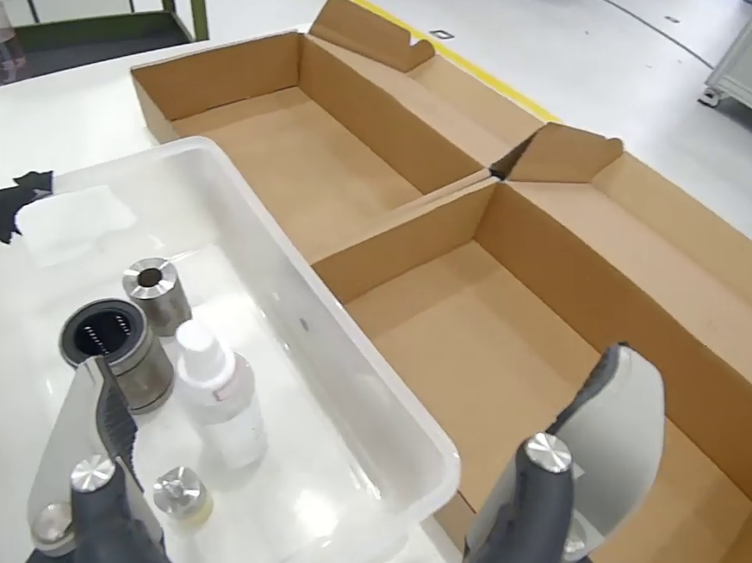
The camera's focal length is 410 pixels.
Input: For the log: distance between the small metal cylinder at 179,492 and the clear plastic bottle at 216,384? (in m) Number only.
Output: 0.082
